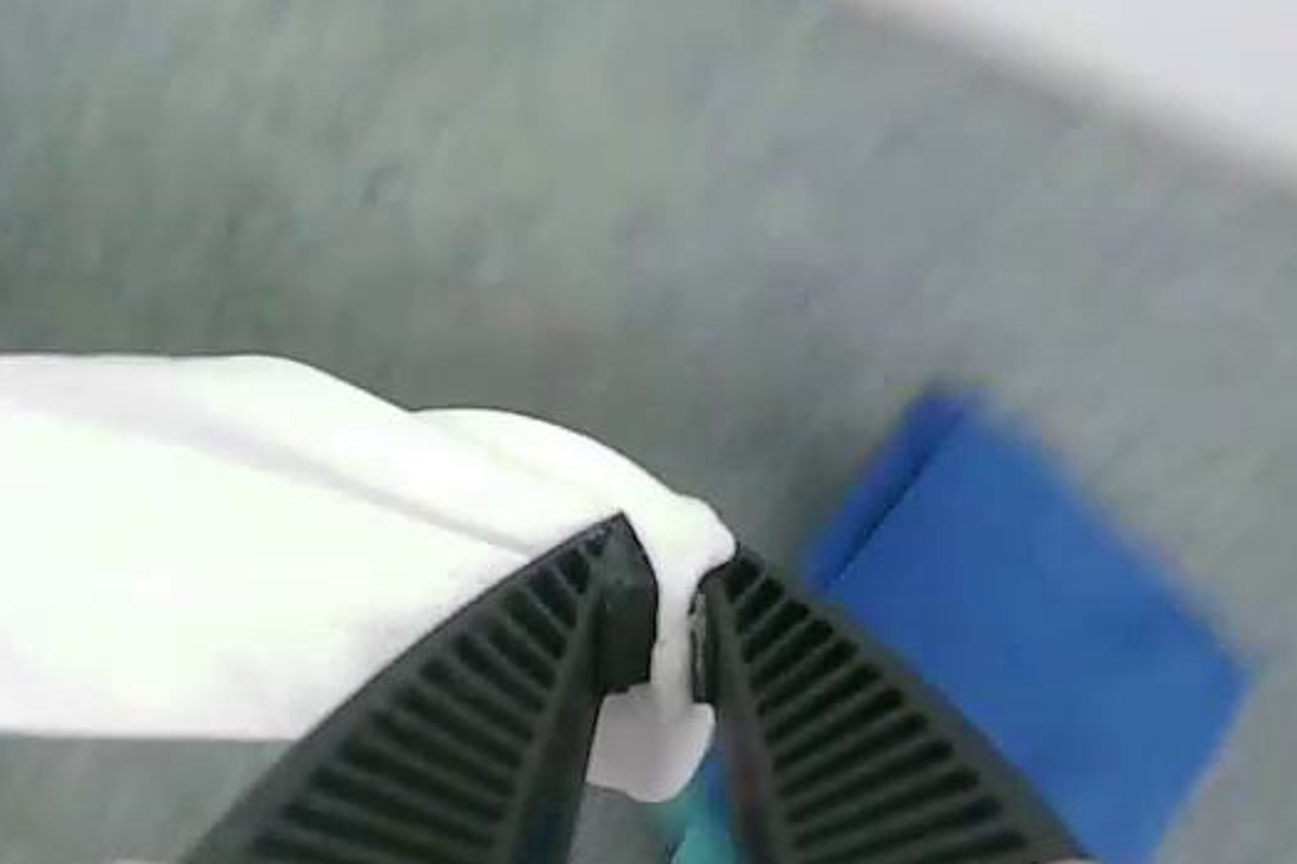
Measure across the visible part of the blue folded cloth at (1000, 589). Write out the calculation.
Actual size ≈ 14.5 cm
Edge pixels: (869, 467), (1200, 776)
Size in pixels = sqrt((1200 - 869)^2 + (776 - 467)^2) = 453 px
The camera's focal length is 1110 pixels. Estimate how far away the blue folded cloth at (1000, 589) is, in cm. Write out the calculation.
Depth = focal length * actual size / size in pixels = 1110 * 14.5 / 453 = 35.5 cm
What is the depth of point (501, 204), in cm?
40.4
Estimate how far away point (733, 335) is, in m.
0.427
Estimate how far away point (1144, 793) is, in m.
0.354
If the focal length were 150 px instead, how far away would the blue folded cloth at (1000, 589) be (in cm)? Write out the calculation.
Depth = focal length * actual size / size in pixels = 150 * 14.5 / 453 = 4.8 cm
